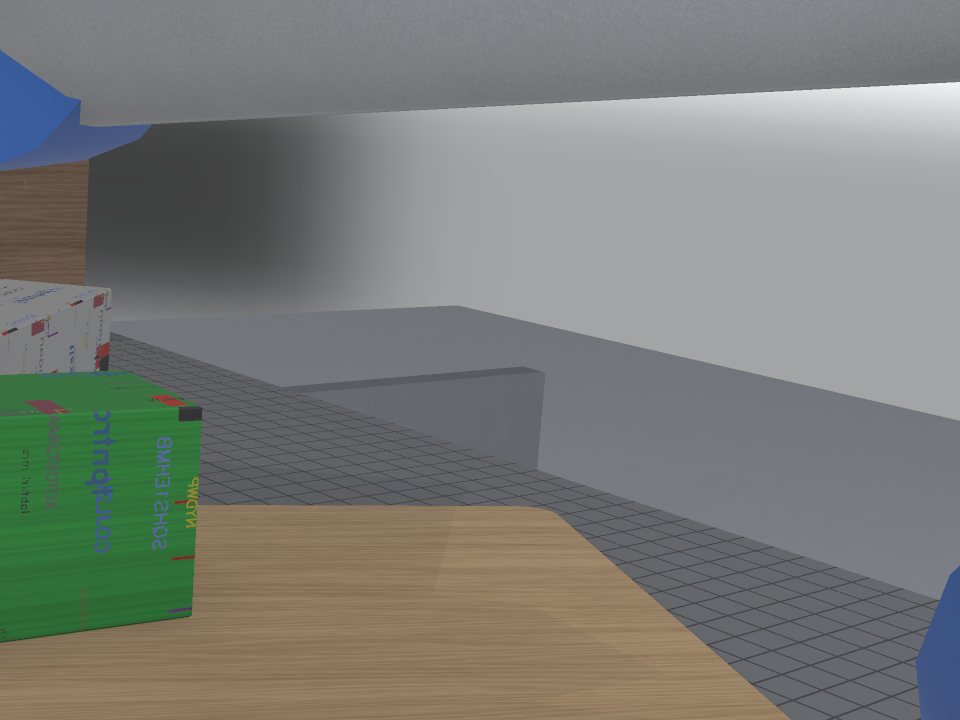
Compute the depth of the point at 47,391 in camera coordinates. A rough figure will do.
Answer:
558 mm
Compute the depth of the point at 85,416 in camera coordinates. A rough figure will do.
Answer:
530 mm
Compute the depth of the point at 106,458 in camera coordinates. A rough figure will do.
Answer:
537 mm
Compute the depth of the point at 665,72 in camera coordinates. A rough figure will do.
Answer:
265 mm
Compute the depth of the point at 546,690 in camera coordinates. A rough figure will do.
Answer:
525 mm
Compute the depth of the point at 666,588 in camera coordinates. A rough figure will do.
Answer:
650 mm
